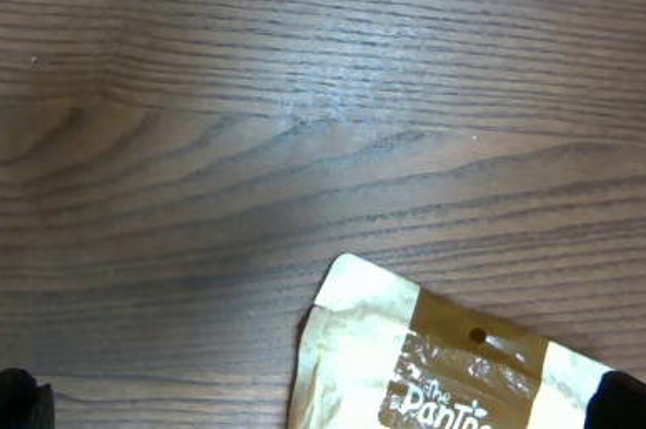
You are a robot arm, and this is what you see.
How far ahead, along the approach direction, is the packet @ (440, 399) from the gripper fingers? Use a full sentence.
The along-axis distance from the fingertips to the packet @ (440, 399) works out to 11.0 cm.

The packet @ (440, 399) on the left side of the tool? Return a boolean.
false

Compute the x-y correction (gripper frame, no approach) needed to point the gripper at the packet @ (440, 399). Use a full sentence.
Aligning the claw with the packet @ (440, 399) in the tool frame takes 6.4 cm right and 11.1 cm down.

